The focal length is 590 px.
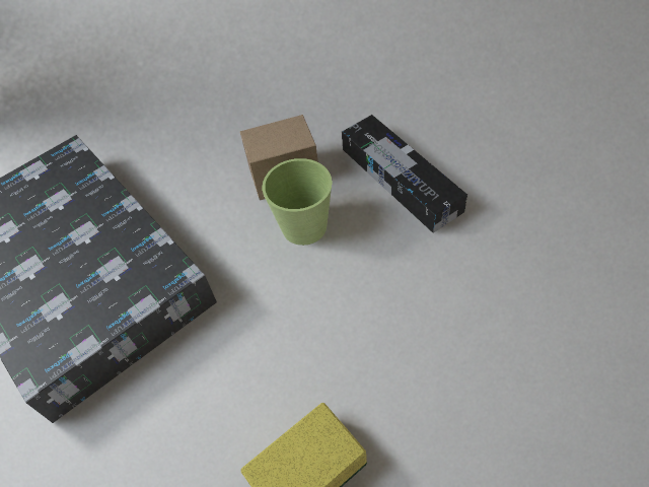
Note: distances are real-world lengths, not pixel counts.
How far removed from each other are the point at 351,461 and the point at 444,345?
15.8 centimetres

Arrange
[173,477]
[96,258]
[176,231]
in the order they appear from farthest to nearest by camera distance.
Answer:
[176,231] → [96,258] → [173,477]

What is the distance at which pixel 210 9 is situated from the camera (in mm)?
980

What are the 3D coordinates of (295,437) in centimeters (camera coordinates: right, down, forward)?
(-2.5, 17.0, 51.9)

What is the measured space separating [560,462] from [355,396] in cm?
19.0

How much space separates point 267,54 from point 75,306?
492mm

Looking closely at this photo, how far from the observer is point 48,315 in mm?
588

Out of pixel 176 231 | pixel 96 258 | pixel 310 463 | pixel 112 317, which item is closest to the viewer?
pixel 310 463

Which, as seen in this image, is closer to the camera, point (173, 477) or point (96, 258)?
point (173, 477)

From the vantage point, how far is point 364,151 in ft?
2.35

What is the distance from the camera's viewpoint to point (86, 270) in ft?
2.02

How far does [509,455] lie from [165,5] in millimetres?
866

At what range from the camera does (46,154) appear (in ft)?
2.37

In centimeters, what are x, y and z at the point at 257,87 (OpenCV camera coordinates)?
(-9.7, -22.4, 85.4)

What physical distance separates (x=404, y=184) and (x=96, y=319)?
359 millimetres

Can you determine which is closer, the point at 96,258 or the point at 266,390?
the point at 266,390

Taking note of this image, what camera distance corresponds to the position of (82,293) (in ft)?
1.97

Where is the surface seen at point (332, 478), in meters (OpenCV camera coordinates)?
(0.006, 0.196, 0.496)

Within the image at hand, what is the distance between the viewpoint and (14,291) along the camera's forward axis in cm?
60.7

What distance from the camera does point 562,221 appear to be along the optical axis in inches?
26.54

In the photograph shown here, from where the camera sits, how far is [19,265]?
0.63 m

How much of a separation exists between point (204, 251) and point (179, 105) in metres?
0.27
